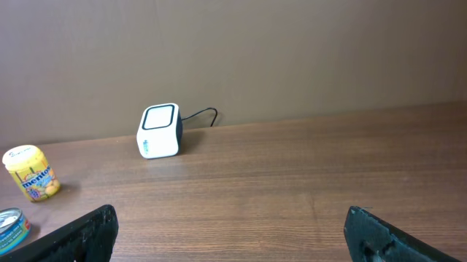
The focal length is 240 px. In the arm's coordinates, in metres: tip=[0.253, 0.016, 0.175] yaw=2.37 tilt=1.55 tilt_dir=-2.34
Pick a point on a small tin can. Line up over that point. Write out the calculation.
Small tin can: at (15, 225)
Spot straight below the gripper: below the image
Gap right in the image ≈ -0.350 m
Gap up in the image ≈ 0.183 m
Image right, in the arm's axes = (cos(yaw), sin(yaw)) = (cos(2.37), sin(2.37)) = (-0.717, 0.697)
Image up, in the arm's axes = (-sin(yaw), cos(yaw)) = (-0.697, -0.717)
Move = gap right × image right + gap up × image up = -0.350 × (-0.717, 0.697) + 0.183 × (-0.697, -0.717) = (0.123, -0.375) m
Target = tip + move = (0.253, 0.016) + (0.123, -0.375) = (0.376, -0.359) m
Length of the move = √(0.123² + (-0.375)²) = 0.395 m
Lined up to begin with (within 0.02 m)? 0.395 ≥ 0.02, so no
